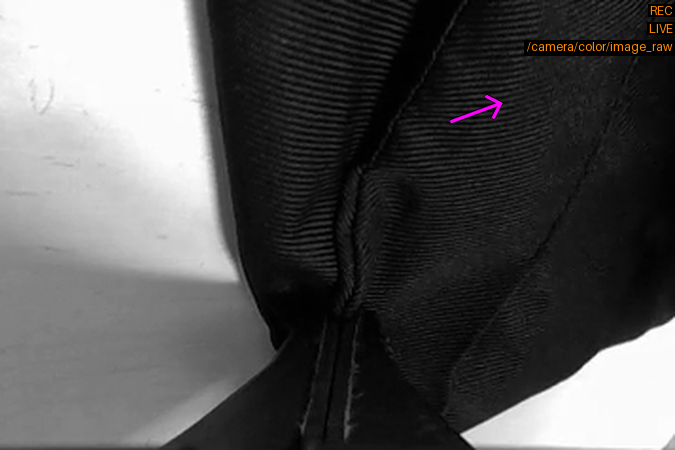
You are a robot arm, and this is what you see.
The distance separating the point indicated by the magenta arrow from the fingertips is 5 cm.
